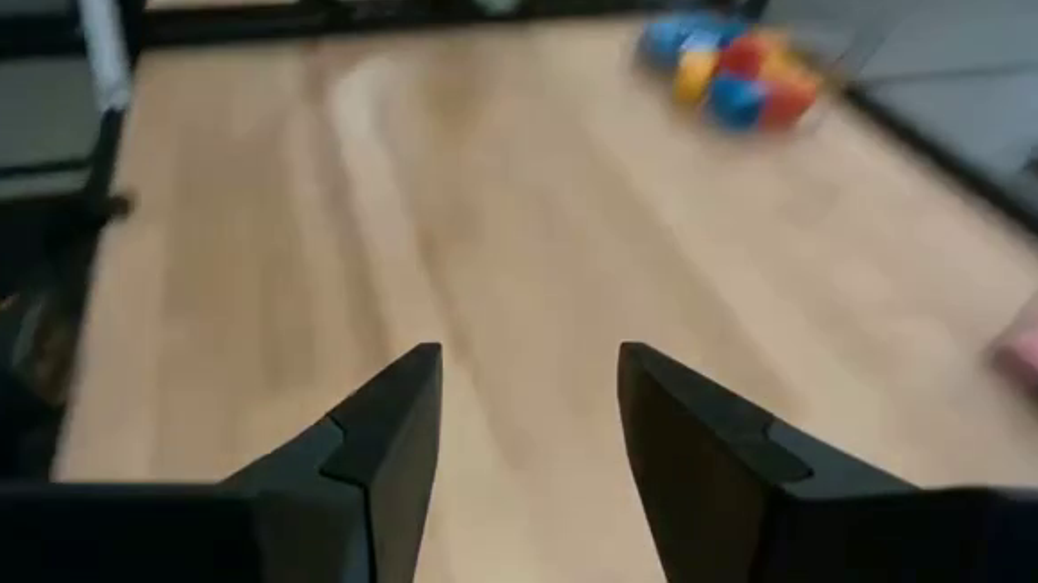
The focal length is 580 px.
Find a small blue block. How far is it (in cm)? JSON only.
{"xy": [735, 101], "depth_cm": 56.1}
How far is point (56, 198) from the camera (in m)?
0.45
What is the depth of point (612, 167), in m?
0.52
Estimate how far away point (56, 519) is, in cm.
3.6
